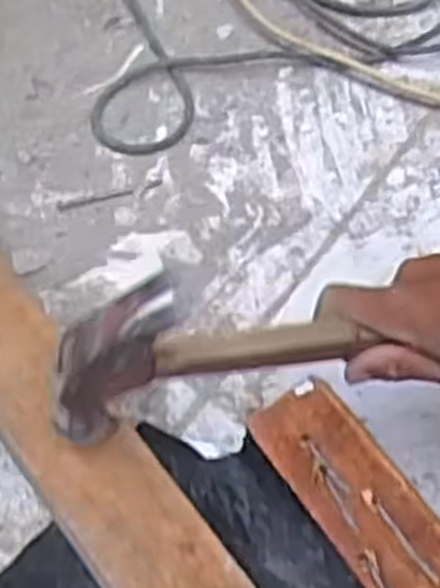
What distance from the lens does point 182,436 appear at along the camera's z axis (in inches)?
23.40

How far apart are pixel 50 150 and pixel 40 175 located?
0.92 inches

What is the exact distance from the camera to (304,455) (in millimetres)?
551

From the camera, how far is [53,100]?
0.72 m

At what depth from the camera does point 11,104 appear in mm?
716

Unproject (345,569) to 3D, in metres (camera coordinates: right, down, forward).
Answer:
(0.074, 0.160, 0.560)

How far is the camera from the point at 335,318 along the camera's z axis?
1.607 feet

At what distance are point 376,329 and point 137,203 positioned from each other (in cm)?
25.4

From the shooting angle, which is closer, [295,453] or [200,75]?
[295,453]

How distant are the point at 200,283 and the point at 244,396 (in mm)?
90

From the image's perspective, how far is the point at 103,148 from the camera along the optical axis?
0.70 meters

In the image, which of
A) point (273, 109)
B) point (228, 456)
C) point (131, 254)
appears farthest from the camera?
point (273, 109)

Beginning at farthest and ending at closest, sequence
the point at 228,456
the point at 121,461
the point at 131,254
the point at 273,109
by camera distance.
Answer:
the point at 273,109
the point at 131,254
the point at 228,456
the point at 121,461

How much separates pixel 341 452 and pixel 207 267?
0.18 metres

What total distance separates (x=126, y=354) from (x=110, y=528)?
0.11 meters

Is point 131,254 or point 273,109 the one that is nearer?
point 131,254

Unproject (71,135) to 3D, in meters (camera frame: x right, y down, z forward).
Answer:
(-0.114, -0.122, 0.705)

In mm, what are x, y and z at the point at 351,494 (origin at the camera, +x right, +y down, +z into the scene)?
(75, 113, 538)

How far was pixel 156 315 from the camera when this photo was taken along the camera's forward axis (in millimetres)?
424

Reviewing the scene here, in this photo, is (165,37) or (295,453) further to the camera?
(165,37)

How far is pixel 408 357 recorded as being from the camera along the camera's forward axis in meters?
0.49

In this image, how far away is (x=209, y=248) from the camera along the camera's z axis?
0.67 meters

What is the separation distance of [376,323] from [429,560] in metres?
0.13
